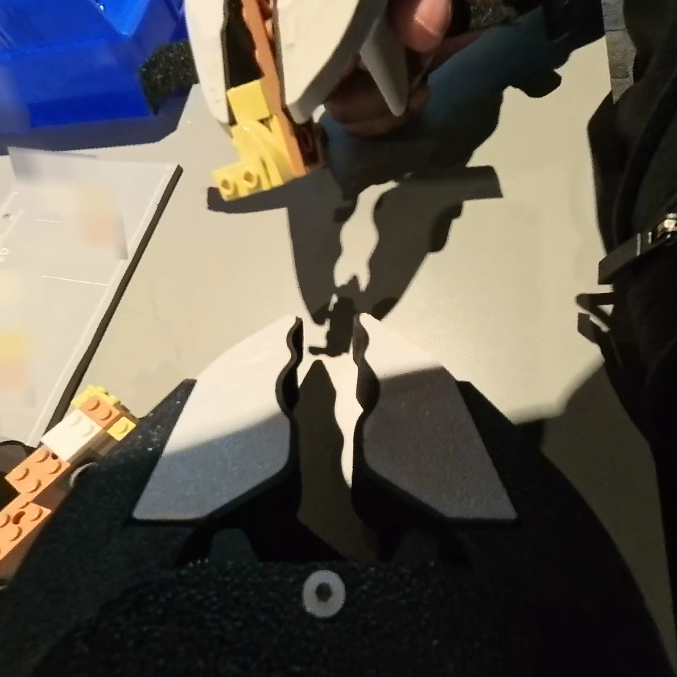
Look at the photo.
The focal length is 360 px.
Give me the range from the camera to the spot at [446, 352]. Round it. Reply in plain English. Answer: The spot at [446, 352] lies at roughly 16 centimeters from the camera.
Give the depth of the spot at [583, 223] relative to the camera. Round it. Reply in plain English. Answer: From the viewpoint of this photo, the spot at [583, 223] is 18 centimeters away.
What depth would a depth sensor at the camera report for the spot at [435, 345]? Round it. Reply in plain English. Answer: The distance from the camera to the spot at [435, 345] comes out to 16 centimeters.
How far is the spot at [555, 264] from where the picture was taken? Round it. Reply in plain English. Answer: From the lens, the spot at [555, 264] is about 17 centimeters away.
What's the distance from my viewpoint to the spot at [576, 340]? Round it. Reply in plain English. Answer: The spot at [576, 340] appears at a camera distance of 15 centimeters.
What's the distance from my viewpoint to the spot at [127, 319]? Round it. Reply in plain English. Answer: The picture puts the spot at [127, 319] at a depth of 19 centimeters.
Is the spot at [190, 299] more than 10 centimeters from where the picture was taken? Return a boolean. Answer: True
